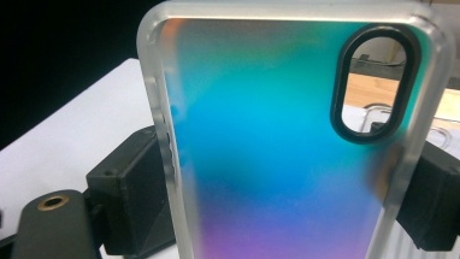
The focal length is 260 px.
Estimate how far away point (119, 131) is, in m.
0.441
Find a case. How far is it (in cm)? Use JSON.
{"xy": [283, 183], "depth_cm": 8.4}
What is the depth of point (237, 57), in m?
0.068
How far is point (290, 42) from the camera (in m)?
0.065
